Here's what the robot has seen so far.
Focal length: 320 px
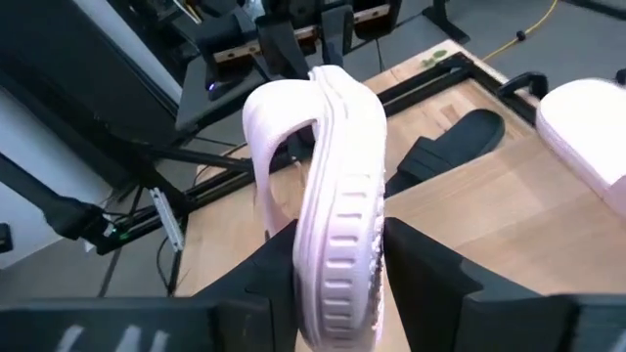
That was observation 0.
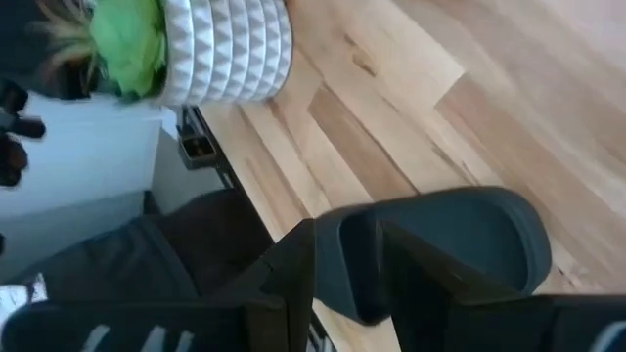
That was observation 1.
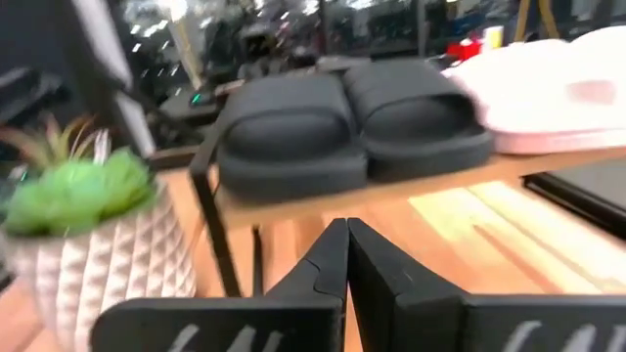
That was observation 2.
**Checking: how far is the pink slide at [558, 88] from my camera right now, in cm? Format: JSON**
{"answer_cm": 21.3}

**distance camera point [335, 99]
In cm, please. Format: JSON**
{"answer_cm": 21.8}

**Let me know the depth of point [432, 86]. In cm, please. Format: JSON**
{"answer_cm": 22.5}

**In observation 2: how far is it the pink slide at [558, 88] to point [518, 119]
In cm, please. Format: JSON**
{"answer_cm": 3.5}

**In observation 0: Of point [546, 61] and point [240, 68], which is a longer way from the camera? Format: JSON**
{"answer": "point [546, 61]"}

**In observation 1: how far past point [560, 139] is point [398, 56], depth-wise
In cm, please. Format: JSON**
{"answer_cm": 6.4}

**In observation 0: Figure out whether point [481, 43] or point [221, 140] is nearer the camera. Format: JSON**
{"answer": "point [221, 140]"}

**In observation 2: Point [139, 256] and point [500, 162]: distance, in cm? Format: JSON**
{"answer_cm": 28.9}

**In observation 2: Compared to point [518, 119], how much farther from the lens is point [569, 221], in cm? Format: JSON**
{"answer_cm": 17.6}

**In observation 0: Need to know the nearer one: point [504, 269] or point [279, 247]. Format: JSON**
{"answer": "point [279, 247]"}

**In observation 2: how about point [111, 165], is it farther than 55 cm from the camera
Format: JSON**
{"answer": false}

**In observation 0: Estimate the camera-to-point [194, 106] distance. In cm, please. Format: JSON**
{"answer_cm": 110.5}

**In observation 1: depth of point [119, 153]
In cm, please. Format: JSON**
{"answer_cm": 326.8}

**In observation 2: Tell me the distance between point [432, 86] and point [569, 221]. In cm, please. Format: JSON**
{"answer_cm": 30.5}

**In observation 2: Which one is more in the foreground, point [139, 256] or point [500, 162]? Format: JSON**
{"answer": "point [500, 162]"}

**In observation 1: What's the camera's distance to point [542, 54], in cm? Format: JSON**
{"answer_cm": 18.3}

